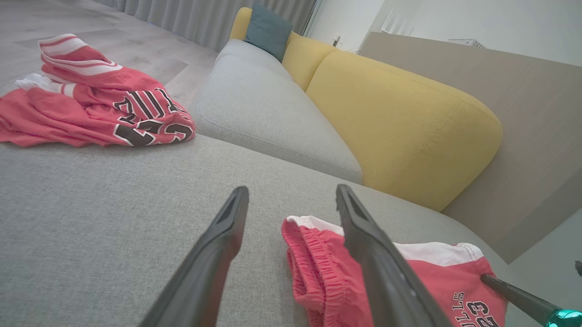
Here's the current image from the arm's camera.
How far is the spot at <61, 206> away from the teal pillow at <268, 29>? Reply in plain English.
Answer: The spot at <61, 206> and the teal pillow at <268, 29> sit about 2675 mm from each other.
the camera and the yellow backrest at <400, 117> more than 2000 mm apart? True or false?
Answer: false
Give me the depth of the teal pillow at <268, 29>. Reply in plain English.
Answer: The teal pillow at <268, 29> has a depth from the camera of 2344 mm.
